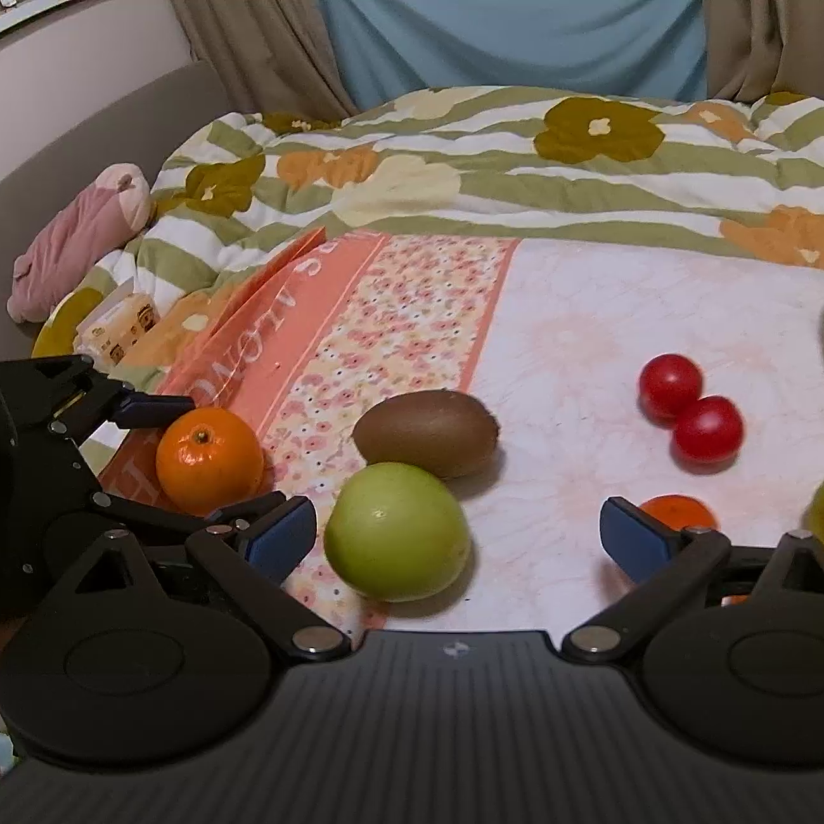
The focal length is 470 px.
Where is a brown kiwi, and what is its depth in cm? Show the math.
Pixel: (427, 431)
Endpoints: (363, 416), (498, 447)
Size in the image = sqrt((498 - 363)**2 + (447 - 416)**2) = 139 px
Real size ~ 6.0 cm
Depth = focal length * real size / size in the image = 470 * 6.0 / 139 = 20.3 cm
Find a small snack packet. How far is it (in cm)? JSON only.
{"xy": [122, 330], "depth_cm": 61.2}
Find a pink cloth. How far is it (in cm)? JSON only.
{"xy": [76, 241], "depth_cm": 67.8}
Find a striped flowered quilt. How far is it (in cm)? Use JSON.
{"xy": [509, 166], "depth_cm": 77.3}
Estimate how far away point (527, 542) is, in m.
0.190
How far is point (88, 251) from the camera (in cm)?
69.0
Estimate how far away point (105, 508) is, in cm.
12.6
